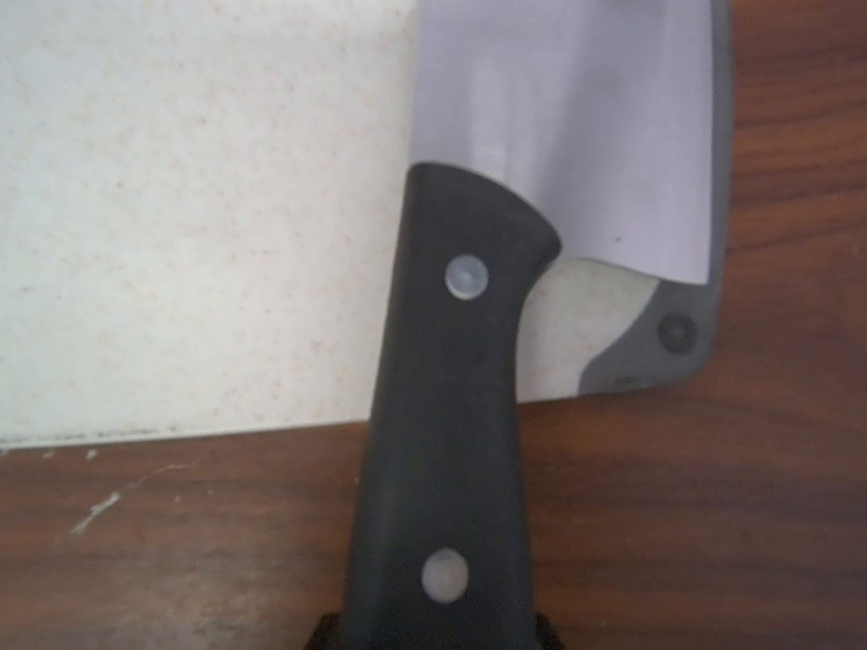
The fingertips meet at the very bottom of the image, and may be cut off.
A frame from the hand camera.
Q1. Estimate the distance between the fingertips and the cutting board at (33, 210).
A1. ~11.9 centimetres.

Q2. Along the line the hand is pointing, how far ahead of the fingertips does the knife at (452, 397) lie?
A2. ~0.6 centimetres.

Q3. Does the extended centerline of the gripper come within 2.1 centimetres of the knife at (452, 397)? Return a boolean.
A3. False

